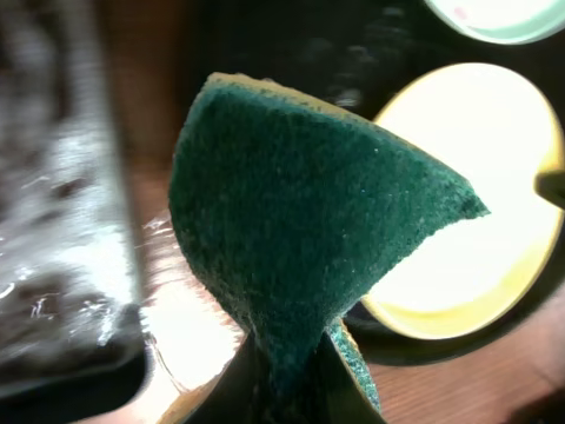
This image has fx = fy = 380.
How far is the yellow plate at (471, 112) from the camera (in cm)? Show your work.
Physical size: about 19.6 cm
Edge pixels: (457, 336), (477, 63)
Size in pixels = sqrt((477 - 457)^2 + (336 - 63)^2) = 274 px
Depth = focal length * physical size / size in pixels = 380 * 19.6 / 274 = 27.2 cm
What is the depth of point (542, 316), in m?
0.348
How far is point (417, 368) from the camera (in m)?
0.301
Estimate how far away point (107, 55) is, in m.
0.177
